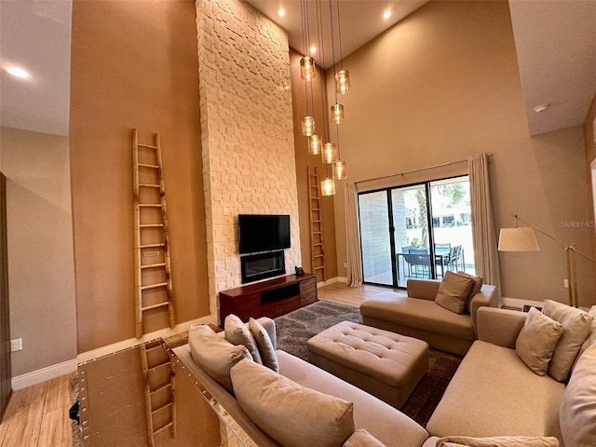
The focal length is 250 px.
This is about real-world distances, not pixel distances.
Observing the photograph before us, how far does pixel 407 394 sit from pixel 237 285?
2913mm

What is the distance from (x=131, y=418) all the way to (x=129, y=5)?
15.7 ft

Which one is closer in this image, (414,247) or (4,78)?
(4,78)

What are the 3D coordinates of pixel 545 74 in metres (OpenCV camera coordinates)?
(2.19, -1.33, 2.20)

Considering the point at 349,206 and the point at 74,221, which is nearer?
the point at 74,221

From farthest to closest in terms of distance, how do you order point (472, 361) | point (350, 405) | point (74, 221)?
point (74, 221) > point (472, 361) > point (350, 405)

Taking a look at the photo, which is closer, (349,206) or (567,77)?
(567,77)

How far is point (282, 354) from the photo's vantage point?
6.55 feet

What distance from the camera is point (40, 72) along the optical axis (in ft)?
6.16

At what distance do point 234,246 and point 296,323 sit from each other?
1579mm

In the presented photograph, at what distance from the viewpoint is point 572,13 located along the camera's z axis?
5.20ft

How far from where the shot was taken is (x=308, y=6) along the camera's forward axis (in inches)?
183

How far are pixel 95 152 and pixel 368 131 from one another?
5.00 metres

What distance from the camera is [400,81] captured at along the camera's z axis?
16.8 feet

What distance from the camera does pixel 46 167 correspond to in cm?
271

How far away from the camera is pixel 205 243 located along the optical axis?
400cm

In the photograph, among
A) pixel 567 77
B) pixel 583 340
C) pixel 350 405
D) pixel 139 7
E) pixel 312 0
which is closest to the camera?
pixel 350 405

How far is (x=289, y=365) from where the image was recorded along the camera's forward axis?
1.79m

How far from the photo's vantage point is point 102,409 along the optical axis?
4.53 ft

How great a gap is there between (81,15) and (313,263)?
530cm

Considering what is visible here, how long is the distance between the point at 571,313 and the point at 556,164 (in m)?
3.14

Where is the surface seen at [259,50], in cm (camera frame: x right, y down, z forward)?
(-74, -331, 475)

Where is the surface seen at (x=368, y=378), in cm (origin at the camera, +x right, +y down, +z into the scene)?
(53, 117, 187)
